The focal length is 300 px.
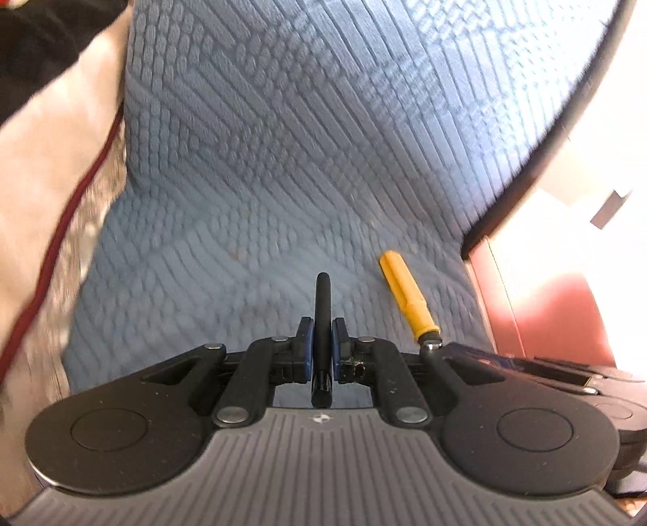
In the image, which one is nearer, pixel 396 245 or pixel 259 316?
pixel 259 316

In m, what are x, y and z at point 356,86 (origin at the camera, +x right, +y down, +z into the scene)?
(0.024, -0.120, 0.194)

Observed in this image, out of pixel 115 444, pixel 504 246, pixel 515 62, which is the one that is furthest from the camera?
pixel 504 246

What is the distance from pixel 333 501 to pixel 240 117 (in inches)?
8.98

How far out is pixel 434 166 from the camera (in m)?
0.25

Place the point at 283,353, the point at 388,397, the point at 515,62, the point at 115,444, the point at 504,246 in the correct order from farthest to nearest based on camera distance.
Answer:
the point at 504,246 → the point at 515,62 → the point at 283,353 → the point at 388,397 → the point at 115,444

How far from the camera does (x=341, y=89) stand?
19.5cm

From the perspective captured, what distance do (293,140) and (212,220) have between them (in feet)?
0.29

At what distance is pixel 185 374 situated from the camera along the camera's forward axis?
0.08m

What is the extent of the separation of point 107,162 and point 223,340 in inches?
5.92

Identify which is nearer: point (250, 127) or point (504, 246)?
point (250, 127)

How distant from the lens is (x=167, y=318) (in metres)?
0.17

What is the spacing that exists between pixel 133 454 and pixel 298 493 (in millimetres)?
32

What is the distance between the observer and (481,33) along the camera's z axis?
0.15m

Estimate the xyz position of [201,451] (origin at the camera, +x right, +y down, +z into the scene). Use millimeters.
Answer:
(-23, 38, 45)

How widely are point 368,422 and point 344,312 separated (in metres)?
0.17

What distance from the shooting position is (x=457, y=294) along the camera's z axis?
276 mm

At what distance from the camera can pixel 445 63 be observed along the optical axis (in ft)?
0.58

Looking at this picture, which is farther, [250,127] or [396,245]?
[396,245]

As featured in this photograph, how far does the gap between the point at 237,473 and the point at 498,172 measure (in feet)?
0.99

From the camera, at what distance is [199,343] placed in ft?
0.57

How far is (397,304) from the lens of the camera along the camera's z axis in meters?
0.24

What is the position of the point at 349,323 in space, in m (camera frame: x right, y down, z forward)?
(0.020, 0.052, 0.220)
